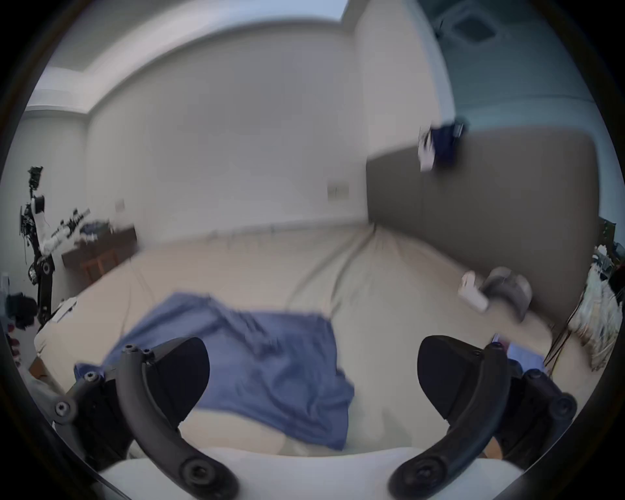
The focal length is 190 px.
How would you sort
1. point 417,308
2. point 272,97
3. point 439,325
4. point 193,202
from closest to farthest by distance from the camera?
point 439,325 → point 417,308 → point 272,97 → point 193,202

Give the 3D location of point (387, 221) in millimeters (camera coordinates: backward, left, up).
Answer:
(-1120, -486, 183)

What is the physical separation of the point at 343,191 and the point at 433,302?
120.2cm

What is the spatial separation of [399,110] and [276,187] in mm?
1042

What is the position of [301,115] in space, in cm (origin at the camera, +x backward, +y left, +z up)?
(-120.8, 8.7, 106.6)

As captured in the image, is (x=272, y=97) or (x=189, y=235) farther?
(x=189, y=235)

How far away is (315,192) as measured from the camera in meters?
1.455

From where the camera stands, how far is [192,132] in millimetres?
1095

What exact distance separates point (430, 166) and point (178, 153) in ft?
5.727

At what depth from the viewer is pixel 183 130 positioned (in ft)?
3.514

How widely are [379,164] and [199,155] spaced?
1377mm

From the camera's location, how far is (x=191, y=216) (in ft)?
4.404

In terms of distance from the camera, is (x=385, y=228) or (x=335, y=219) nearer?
(x=385, y=228)

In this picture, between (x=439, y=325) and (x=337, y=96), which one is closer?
(x=439, y=325)

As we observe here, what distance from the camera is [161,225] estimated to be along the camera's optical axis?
1.304 metres

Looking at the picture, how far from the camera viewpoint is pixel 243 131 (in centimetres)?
118.4

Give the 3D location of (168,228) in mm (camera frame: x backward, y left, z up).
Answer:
(-1328, 1297, 194)

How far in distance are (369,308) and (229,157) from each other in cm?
141.7

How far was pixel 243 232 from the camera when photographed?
4.775 ft

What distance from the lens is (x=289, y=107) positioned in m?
1.166

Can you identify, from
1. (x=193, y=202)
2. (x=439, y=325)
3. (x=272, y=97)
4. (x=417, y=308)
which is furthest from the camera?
(x=193, y=202)

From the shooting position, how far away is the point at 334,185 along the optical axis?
1.462 m

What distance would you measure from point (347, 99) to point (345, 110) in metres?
0.112
